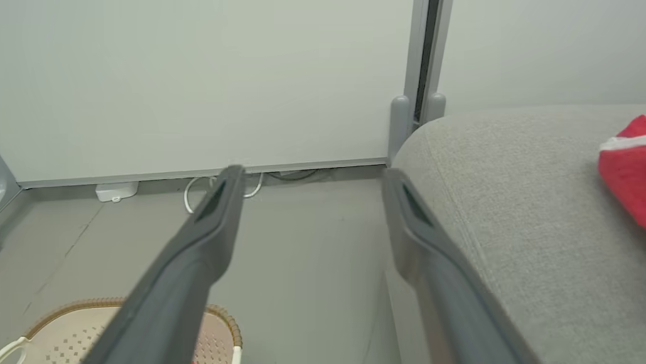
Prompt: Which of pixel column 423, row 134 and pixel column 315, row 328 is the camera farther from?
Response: pixel column 315, row 328

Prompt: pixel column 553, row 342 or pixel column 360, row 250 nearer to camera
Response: pixel column 553, row 342

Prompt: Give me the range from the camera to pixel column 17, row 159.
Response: 78.4 cm

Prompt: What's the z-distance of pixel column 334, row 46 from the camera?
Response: 67.2 cm

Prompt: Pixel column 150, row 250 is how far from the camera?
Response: 74.5 cm

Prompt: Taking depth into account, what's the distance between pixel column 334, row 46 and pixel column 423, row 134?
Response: 31.2 cm

